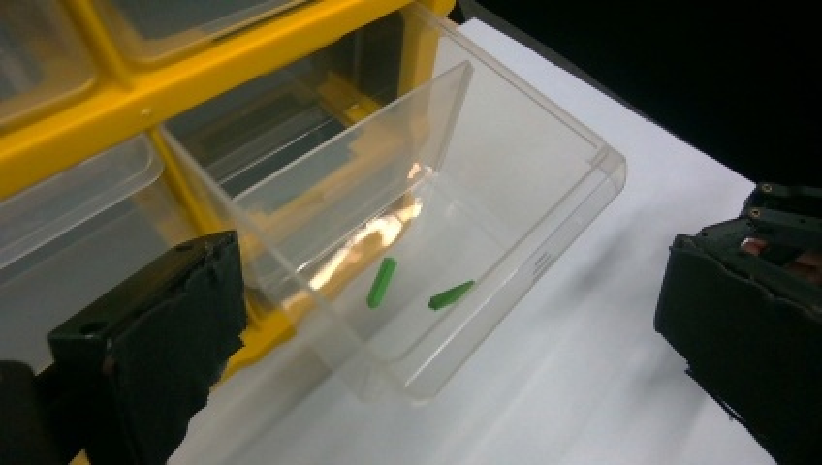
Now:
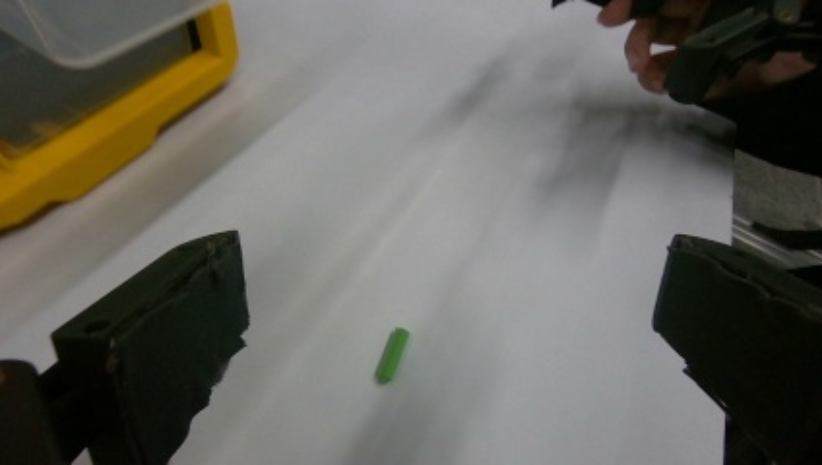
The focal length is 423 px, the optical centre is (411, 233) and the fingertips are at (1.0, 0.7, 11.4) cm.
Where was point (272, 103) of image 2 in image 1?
[427, 260]
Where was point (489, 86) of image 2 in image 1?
[611, 262]
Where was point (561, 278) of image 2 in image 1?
out of view
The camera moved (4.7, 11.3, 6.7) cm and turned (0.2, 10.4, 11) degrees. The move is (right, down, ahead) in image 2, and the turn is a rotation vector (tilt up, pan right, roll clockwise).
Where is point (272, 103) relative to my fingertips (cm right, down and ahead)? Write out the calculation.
Match in image 1: (427, 260)
Lens distortion: small
Corrected for the turn = (427, 260) rotated by (-0.2, -10.4, -11) degrees = (355, 266)
Parallax in y = 266 - 103 = 163 px
Pixels from centre = 266 - 233 = 33 px
Depth = (focal length × move down - pixels from centre × move ahead) / parallax = (423 × 11.3 - 33 × 6.7) / 163 = (4779.9 - 221.1) / 163 = 4558.8 / 163 = 28.0 cm
Right of the camera = (x - centre x) × depth / focal length = (272 - 411) × 28.0 / 423 = -9.2 cm
Down from the camera = (y - centre y) × depth / focal length = (103 - 233) × 28.0 / 423 = -8.6 cm
From the fingertips = (right, down, depth) - fingertips = (-9.2, -8.6, 28.0) - (1.0, 0.7, 11.4) = (-10.2, -9.3, 16.6) cm
Between the fingers? no
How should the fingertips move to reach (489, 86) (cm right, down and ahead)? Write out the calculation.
Match in image 1: (611, 262)
Lens distortion: small
Corrected for the turn = (611, 262) rotated by (-0.2, -10.4, -11) degrees = (526, 232)
Parallax in y = 232 - 86 = 146 px
Pixels from centre = 232 - 233 = -1 px
Depth = (focal length × move down - pixels from centre × move ahead) / parallax = (423 × 11.3 - (-1) × 6.7) / 146 = (4779.9 - (-6.7)) / 146 = 4786.6 / 146 = 32.8 cm
Right of the camera = (x - centre x) × depth / focal length = (489 - 411) × 32.8 / 423 = 6.0 cm
Down from the camera = (y - centre y) × depth / focal length = (86 - 233) × 32.8 / 423 = -11.4 cm
From the fingertips = (right, down, depth) - fingertips = (6.0, -11.4, 32.8) - (1.0, 0.7, 11.4) = (5.0, -12.1, 21.4) cm
Between the fingers? no
